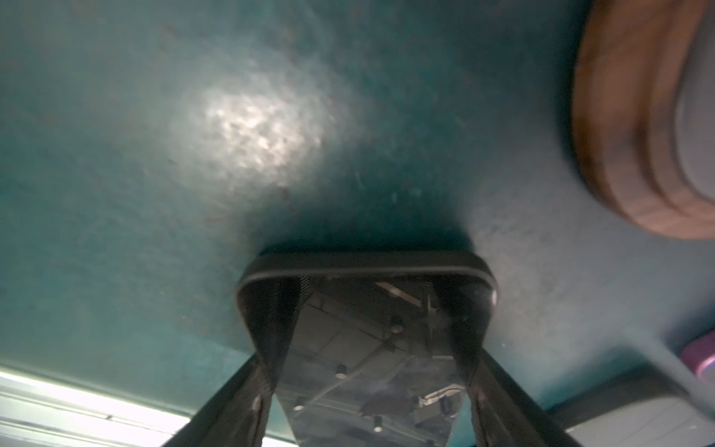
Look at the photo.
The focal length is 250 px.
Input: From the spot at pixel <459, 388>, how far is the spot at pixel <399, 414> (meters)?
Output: 0.026 m
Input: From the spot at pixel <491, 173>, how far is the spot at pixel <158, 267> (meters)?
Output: 0.093 m
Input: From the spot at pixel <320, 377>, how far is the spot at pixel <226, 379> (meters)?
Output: 0.047 m
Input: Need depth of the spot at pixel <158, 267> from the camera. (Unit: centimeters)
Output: 7.2 cm
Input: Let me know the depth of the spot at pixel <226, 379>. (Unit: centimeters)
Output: 10.2 cm
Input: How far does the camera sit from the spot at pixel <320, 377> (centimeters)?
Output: 8.4 cm
